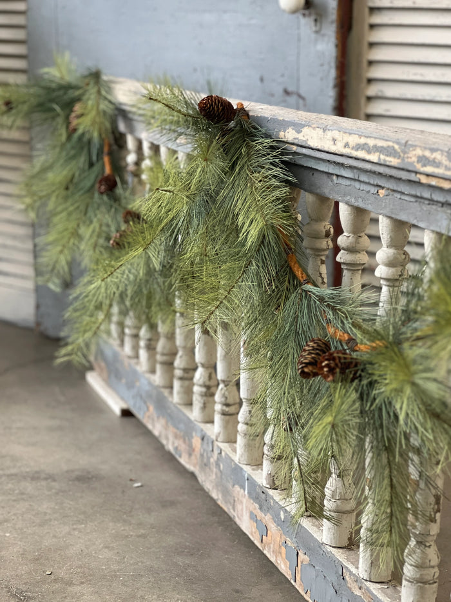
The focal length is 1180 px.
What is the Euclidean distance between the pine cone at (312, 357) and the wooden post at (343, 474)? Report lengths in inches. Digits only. 12.2
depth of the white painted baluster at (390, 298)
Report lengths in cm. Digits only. 173.2
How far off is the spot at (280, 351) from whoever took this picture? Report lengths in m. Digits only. 1.812
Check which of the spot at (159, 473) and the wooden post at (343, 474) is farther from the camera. spot at (159, 473)
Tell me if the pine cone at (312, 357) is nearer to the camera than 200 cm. yep
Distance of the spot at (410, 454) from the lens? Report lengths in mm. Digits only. 1666
